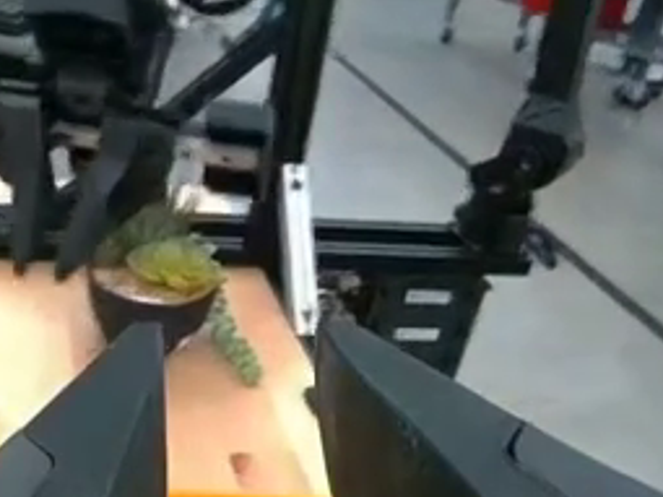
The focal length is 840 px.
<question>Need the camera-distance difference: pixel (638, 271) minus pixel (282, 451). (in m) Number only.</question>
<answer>2.863</answer>
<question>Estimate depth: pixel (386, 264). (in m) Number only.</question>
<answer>0.847</answer>
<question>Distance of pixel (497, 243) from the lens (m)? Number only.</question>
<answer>0.896</answer>
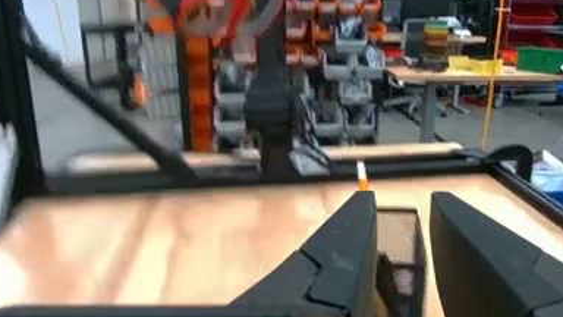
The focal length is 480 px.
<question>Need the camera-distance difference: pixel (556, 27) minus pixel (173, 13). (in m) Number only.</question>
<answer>3.343</answer>
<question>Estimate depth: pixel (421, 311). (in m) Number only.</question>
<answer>0.360</answer>
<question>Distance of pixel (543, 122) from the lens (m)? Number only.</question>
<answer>3.775</answer>
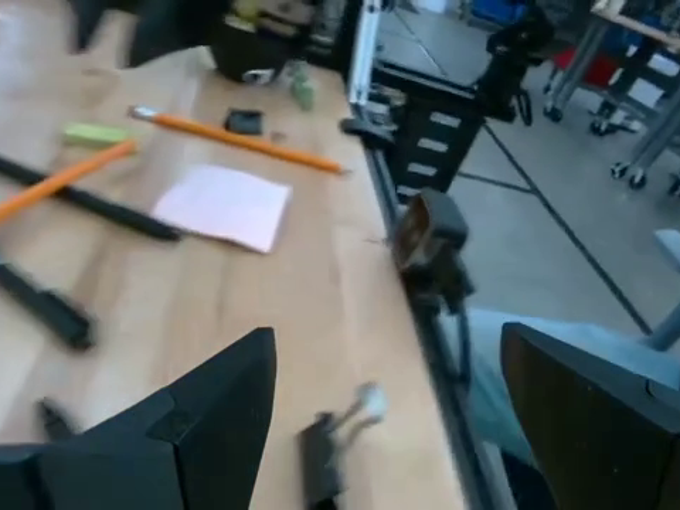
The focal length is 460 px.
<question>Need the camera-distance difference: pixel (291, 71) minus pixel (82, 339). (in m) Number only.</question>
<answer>0.346</answer>
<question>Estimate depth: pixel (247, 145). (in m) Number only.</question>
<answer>0.386</answer>
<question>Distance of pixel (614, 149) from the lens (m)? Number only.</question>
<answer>4.758</answer>
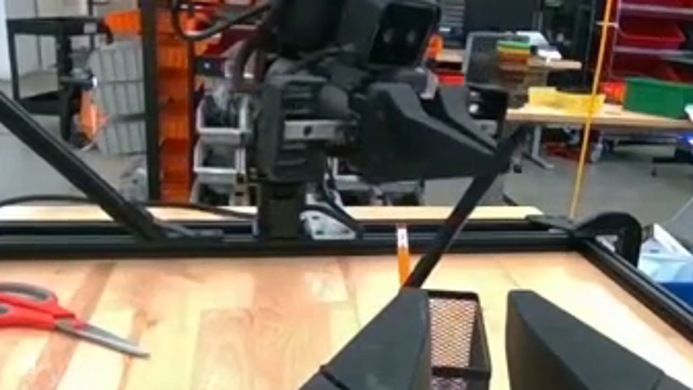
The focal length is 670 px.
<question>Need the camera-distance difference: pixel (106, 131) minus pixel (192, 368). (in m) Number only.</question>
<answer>2.325</answer>
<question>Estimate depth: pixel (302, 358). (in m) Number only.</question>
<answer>0.548</answer>
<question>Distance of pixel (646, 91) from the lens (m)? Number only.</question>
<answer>2.429</answer>
